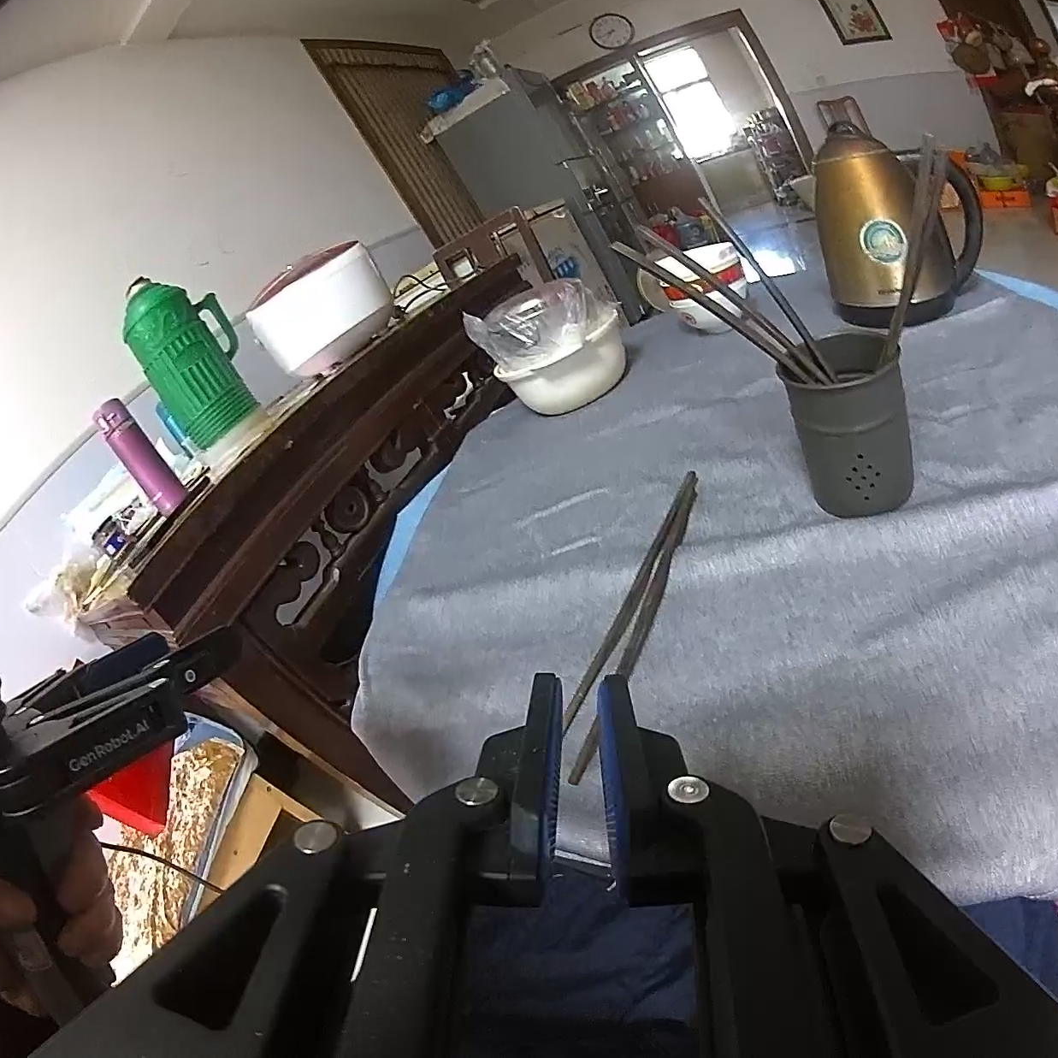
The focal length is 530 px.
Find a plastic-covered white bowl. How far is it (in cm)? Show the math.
Position in the image: (553, 387)
Edges: (517, 396), (625, 348)
Apparent size = sqrt((625 - 517)^2 + (396 - 348)^2) = 118 px
Real size: about 15.4 cm
Depth = focal length * real size / apparent size = 530 * 15.4 / 118 = 69.2 cm
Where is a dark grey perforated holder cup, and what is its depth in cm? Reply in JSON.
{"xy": [853, 426], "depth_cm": 26.2}
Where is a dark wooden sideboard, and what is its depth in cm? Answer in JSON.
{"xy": [278, 550], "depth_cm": 52.2}
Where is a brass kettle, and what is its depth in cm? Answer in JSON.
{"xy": [862, 195], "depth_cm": 38.7}
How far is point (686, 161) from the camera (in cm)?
349.2
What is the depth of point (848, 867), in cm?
5.7
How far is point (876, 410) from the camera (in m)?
0.252
